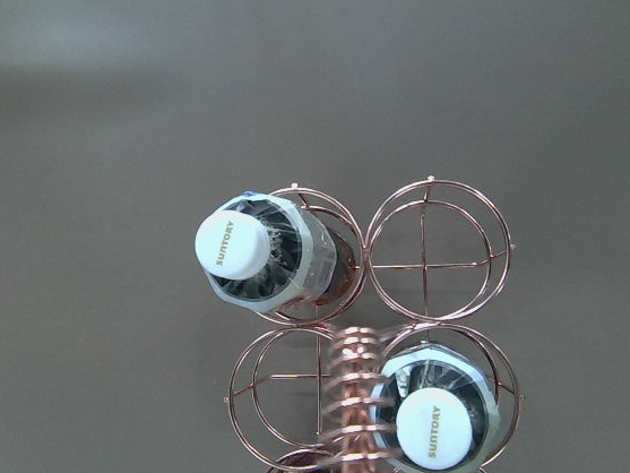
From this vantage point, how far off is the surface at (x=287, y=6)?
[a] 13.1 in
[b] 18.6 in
b
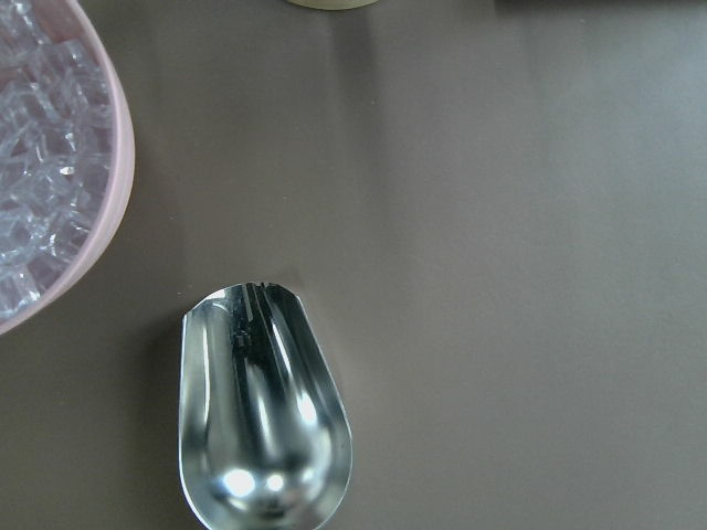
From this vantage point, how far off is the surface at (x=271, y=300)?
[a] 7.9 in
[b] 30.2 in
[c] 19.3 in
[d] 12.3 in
d
